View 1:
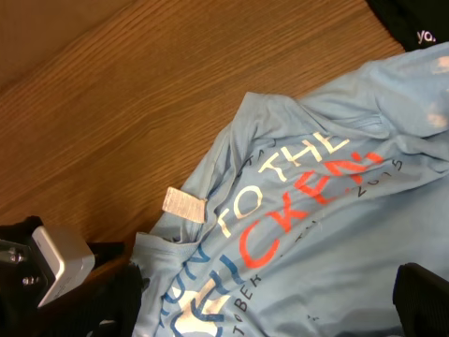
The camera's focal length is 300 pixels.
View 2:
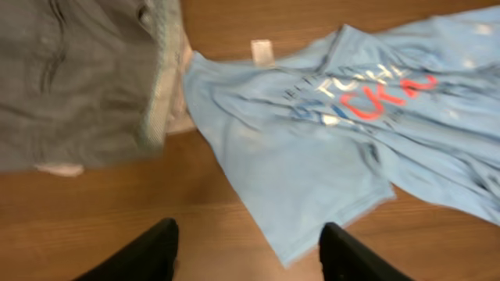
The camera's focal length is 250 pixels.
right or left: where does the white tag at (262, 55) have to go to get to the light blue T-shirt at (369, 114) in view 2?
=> right
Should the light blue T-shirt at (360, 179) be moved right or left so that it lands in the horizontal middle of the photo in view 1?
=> left
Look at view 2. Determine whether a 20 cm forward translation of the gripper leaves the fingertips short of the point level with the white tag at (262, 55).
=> yes
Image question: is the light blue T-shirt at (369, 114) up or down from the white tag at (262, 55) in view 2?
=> down
